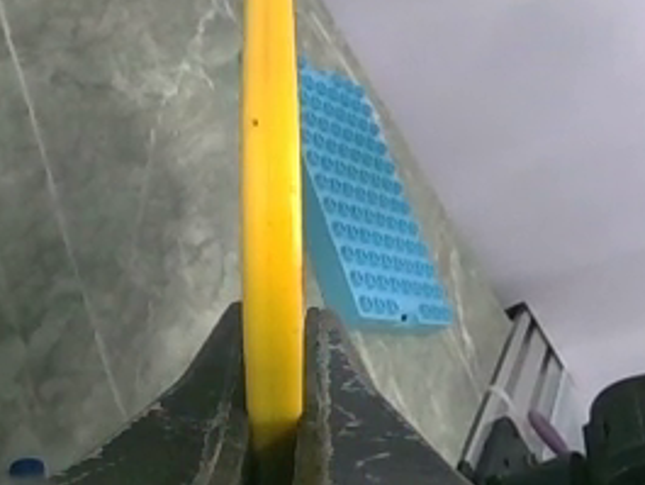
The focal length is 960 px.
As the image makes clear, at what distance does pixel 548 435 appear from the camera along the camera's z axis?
2.421 feet

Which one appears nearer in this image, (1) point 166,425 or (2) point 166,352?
(1) point 166,425

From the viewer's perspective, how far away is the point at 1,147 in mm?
382

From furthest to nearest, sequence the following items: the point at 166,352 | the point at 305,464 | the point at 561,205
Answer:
the point at 561,205 > the point at 166,352 > the point at 305,464

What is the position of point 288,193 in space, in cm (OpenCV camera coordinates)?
(-0.3, -0.5, 9.1)

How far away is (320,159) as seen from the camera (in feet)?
1.94

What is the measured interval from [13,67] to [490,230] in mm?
517

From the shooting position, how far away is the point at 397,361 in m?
0.59

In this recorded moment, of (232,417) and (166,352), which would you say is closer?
(232,417)

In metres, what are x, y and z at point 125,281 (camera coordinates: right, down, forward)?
(-0.084, 0.017, 0.410)

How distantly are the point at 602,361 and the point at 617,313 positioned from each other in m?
0.05

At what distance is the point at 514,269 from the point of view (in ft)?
2.77

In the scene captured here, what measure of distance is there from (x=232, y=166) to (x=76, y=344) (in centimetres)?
18.8

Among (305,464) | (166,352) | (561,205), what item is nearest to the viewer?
(305,464)

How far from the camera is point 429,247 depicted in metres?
0.74

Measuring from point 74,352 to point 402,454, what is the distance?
297 mm

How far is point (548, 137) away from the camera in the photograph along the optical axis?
799 mm

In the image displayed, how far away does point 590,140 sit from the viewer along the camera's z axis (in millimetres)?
788

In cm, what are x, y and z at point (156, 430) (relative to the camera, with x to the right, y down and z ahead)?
(-1.6, 1.8, 9.4)

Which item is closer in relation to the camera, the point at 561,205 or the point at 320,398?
the point at 320,398

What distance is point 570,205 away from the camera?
2.661ft

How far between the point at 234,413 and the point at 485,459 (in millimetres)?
552
